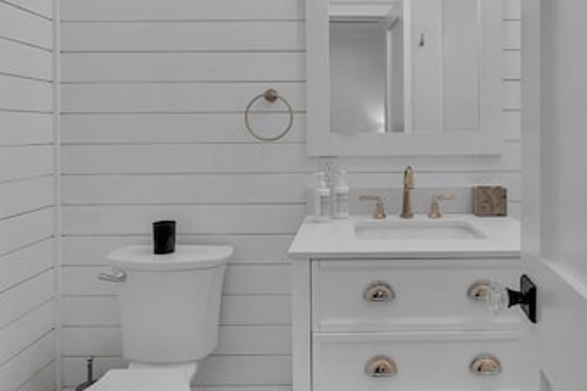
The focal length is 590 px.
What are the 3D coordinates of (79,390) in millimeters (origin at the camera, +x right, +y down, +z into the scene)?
(-727, 660, 2196)

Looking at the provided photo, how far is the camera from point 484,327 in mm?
1589

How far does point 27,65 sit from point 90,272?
0.75m

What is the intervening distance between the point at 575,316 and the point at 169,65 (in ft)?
5.64

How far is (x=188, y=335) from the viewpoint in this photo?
2001mm

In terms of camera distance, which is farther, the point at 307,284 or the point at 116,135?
the point at 116,135

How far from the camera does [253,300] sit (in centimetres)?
219

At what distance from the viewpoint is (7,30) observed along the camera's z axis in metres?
1.82

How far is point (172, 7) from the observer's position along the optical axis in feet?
6.84

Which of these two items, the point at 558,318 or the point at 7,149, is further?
the point at 7,149

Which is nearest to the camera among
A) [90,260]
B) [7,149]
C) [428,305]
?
[428,305]

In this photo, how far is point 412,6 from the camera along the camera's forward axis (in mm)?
1980

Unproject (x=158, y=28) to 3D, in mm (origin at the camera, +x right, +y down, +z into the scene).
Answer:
(-477, -598, 2095)

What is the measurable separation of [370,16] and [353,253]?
35.1 inches

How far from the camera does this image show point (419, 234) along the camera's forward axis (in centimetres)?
199

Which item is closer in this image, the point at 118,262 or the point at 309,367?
the point at 309,367

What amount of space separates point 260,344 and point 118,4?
1.32m

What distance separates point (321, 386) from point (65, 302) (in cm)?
109

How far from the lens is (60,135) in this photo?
216 cm

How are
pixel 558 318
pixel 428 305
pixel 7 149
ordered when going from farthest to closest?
pixel 7 149 → pixel 428 305 → pixel 558 318

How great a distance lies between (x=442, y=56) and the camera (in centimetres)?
199

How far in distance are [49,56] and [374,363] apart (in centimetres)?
149

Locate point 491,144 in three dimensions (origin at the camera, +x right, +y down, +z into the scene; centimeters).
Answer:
(71, -18, 203)
